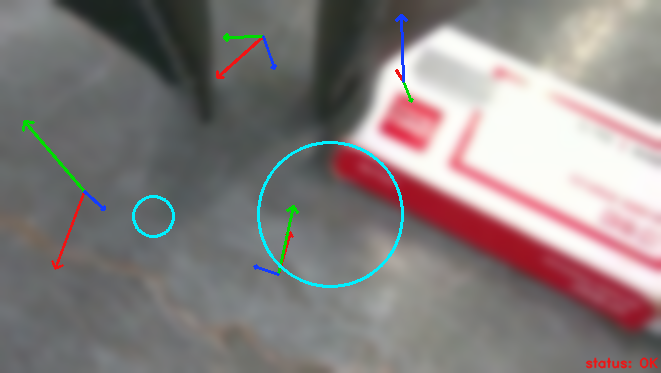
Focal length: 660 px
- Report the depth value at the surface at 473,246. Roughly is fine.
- 6 inches.
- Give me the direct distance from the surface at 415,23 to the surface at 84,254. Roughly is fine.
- 3 inches.
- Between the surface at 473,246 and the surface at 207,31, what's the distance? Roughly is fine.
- 3 inches.
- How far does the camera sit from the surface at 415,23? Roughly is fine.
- 4 inches.
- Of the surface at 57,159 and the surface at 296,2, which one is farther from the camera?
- The surface at 296,2.
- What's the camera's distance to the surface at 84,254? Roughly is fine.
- 5 inches.
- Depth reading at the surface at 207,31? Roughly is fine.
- 5 inches.
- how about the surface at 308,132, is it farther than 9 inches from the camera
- No.
